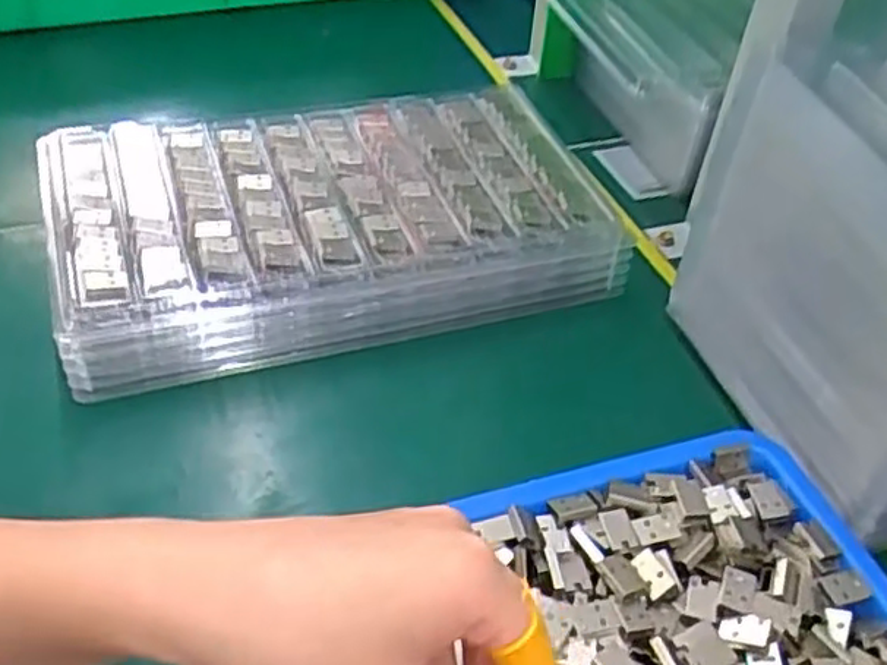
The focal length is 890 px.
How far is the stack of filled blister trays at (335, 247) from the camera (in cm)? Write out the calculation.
Edges: (53, 339), (624, 227)
True span ≈ 33.2 cm
Span in the image = √((624 − 53)² + (339 − 227)²) = 582 px
Distance from the camera = focal length × true span / span in the image = 890 × 33.2 / 582 = 50.8 cm
